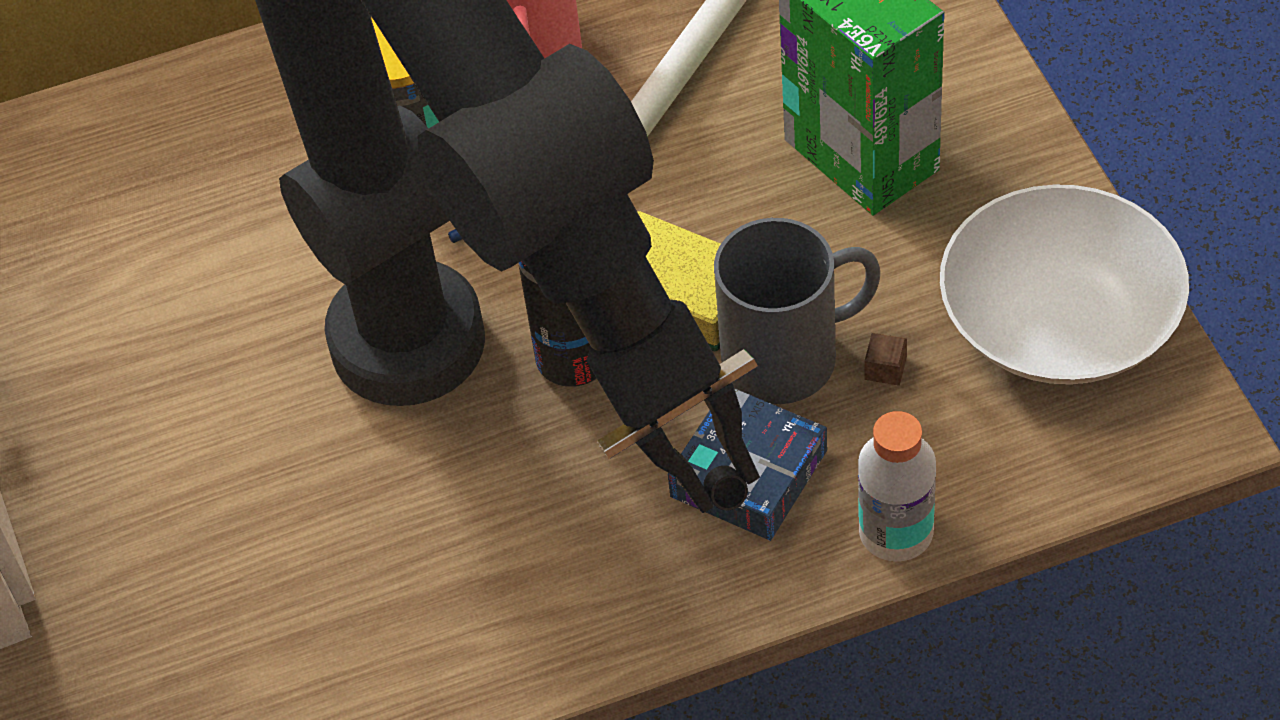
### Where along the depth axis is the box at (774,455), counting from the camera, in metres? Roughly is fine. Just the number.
1.7

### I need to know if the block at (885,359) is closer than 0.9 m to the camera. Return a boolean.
False

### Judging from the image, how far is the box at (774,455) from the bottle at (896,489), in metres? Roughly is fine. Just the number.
0.1

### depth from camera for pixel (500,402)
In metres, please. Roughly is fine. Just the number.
1.8

